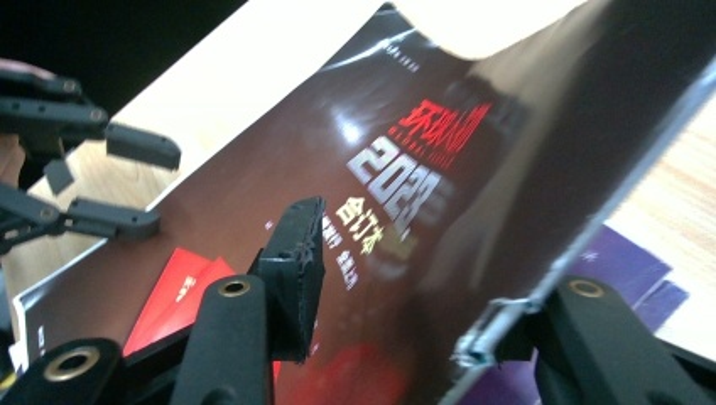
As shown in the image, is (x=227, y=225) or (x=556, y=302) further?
(x=227, y=225)

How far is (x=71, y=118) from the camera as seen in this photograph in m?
0.196

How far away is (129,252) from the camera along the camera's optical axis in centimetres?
20.4

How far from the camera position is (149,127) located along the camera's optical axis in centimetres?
31.8

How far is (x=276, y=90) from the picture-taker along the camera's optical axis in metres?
0.286

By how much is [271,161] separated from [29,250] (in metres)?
0.233

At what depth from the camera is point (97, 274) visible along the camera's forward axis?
20.2cm

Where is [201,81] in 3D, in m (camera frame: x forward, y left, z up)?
(0.324, 0.137, 0.107)

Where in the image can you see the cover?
(363, 159)

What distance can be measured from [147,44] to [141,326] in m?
1.148

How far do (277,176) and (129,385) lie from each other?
0.510ft

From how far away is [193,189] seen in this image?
216 millimetres

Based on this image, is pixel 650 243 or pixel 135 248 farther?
pixel 135 248

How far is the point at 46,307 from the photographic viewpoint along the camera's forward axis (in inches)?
7.88

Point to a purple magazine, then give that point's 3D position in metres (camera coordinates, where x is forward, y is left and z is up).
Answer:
(634, 270), at (0.128, -0.098, -0.024)

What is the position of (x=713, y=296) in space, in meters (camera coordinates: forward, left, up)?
(0.145, -0.141, -0.037)

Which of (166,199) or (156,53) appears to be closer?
(166,199)

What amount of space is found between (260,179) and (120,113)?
22.2 cm

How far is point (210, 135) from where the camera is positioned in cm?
28.6
